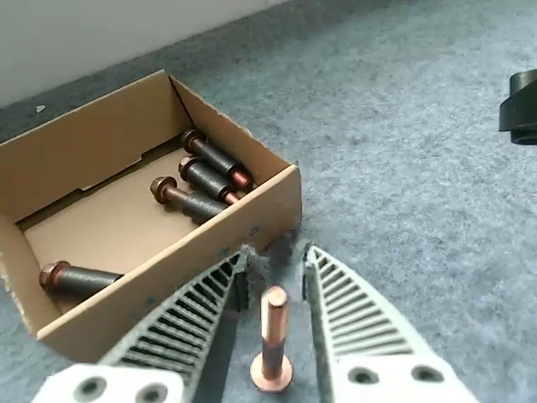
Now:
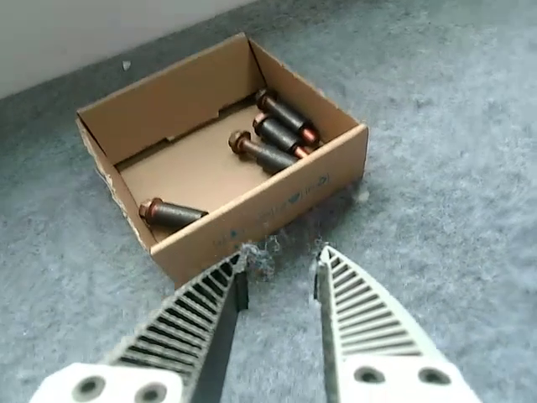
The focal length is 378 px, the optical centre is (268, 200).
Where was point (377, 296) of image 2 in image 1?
on the gripper
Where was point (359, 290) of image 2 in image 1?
on the gripper
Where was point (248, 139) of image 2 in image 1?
[173, 186]
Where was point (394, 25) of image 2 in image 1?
[326, 63]
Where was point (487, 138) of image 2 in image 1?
[427, 174]
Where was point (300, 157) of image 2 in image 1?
[231, 203]
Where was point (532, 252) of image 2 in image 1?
[487, 297]
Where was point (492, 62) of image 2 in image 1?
[424, 97]
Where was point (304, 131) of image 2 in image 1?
[235, 174]
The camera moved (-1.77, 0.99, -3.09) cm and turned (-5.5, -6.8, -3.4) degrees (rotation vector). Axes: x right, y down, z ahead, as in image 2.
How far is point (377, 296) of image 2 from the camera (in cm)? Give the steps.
In image 1: it moves with the camera, so can't triangulate
Estimated depth ≈ 10.1 cm
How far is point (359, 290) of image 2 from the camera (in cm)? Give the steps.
In image 1: it moves with the camera, so can't triangulate
Estimated depth ≈ 10.3 cm
